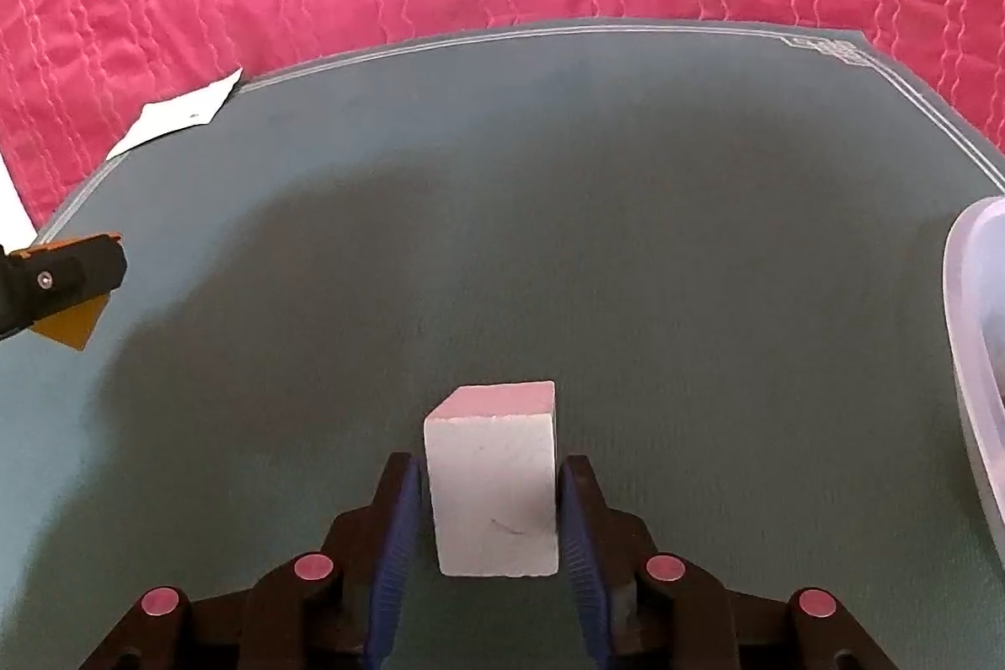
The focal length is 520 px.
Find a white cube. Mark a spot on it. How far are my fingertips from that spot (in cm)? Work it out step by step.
Where the fingertips would meet: at (489, 477), depth ≈ 12.9 cm
White cube: at (490, 437), depth ≈ 10.9 cm
Forward = object depth - fingertip depth = 10.9 - 12.9 = -2.0 cm
Right of the fingertips ≈ 0.0 cm
Down from the fingertips ≈ -1.4 cm
Distance = √(forward² + right² + down²) = √((-2.0)² + 0.0² + (-1.4)²) = 2.4 cm
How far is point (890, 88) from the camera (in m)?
0.277
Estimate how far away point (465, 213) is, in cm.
22.3
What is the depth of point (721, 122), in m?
0.252
